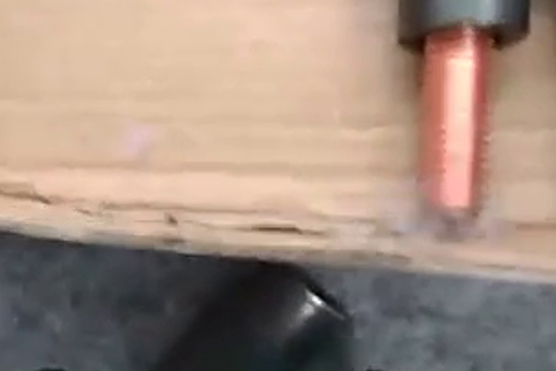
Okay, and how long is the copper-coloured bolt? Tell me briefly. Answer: Looks like 0.029 m.
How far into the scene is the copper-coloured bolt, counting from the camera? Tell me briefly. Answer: Looks like 0.125 m.
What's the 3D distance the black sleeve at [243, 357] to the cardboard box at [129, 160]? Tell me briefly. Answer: 0.041 m or so.
